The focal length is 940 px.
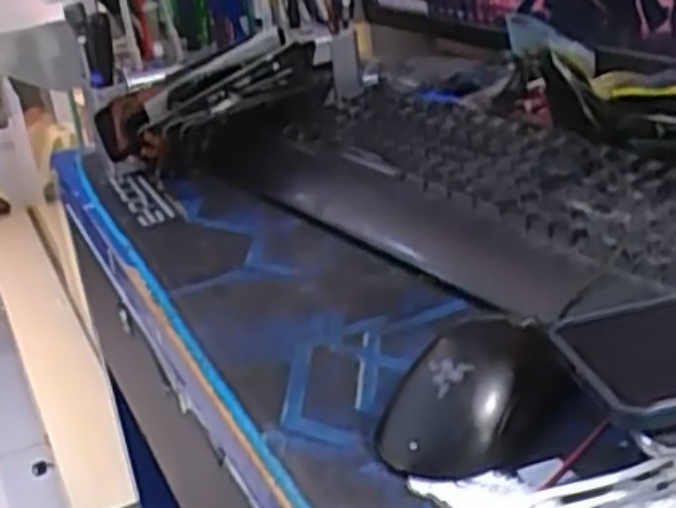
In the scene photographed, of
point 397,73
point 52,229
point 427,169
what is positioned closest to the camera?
point 427,169

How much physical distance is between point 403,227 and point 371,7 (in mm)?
429

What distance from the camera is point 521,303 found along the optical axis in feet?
1.86

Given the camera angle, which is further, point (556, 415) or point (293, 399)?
point (293, 399)

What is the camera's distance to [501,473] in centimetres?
43.5

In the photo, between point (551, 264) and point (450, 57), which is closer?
point (551, 264)

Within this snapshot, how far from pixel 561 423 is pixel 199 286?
0.961 ft

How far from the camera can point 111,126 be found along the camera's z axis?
2.626 feet

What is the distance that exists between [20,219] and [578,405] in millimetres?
2082

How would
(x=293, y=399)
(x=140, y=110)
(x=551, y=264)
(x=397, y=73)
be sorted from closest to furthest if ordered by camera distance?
(x=293, y=399) < (x=551, y=264) < (x=140, y=110) < (x=397, y=73)

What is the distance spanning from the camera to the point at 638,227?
583 mm

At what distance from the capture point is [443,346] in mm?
468

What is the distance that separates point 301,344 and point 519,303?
132 mm

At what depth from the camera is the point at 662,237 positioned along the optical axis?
57.0 cm

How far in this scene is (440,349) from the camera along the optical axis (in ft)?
1.53

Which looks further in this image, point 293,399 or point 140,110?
point 140,110

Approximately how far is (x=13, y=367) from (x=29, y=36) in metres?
1.79

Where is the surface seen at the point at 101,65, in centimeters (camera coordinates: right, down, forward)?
(-20.5, -16.4, 81.1)

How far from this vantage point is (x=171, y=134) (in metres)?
0.81

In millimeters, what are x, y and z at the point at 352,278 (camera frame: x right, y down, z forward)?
(9, 17, 633)

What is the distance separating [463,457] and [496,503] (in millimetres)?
29

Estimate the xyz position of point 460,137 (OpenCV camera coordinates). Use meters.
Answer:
(0.096, -0.092, 0.756)

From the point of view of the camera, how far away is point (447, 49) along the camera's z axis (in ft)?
3.49
